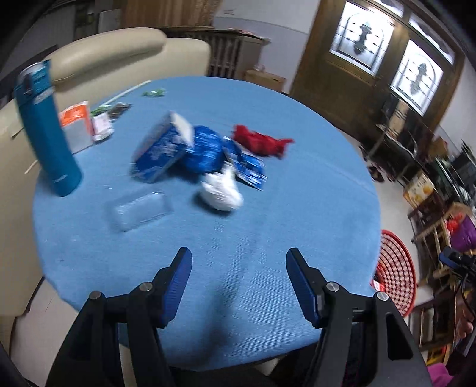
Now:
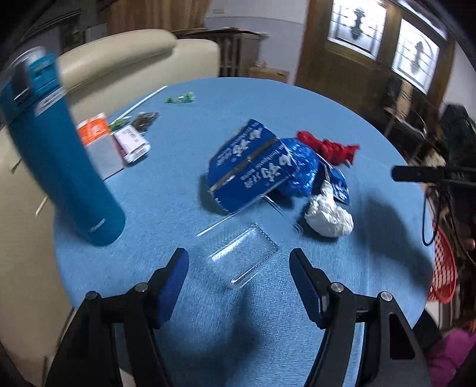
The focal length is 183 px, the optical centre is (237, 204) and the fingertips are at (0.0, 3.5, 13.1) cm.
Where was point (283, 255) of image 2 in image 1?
[172, 216]
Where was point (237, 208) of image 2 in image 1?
[149, 176]
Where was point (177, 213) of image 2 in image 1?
[114, 178]
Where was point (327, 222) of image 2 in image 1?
[208, 192]
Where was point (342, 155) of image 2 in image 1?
[270, 146]
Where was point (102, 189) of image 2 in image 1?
[69, 158]
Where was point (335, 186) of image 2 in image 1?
[249, 171]
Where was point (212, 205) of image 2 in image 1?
[137, 174]
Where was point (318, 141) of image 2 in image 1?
[247, 133]
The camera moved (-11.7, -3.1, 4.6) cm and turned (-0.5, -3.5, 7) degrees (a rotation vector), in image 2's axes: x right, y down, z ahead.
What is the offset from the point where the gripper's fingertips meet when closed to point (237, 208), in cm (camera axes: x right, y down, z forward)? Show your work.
Match in image 1: (149, 176)
Lens distortion: too large to triangulate
Estimated depth ≈ 20.1 cm
Right of the camera = (x - centre x) * depth / focal length = (237 - 237) * 20.1 / 183 = 0.0 cm
Down from the camera = (y - centre y) * depth / focal length = (208 - 204) * 20.1 / 183 = 0.4 cm
Offset = (right, down, depth) - fingertips = (0.0, 0.4, 20.1) - (0.0, 3.5, 13.1) = (0.0, -3.1, 7.0) cm
Between the fingers? no
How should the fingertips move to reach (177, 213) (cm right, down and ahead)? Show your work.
Match in image 1: (114, 178)
Lens distortion: too large to triangulate
Estimated depth ≈ 21.0 cm
Right of the camera ≈ -7.2 cm
Down from the camera ≈ 1.1 cm
Offset = (right, down, depth) - fingertips = (-7.2, 1.1, 21.0) - (0.0, 3.5, 13.1) = (-7.2, -2.4, 7.9) cm
Between the fingers? no
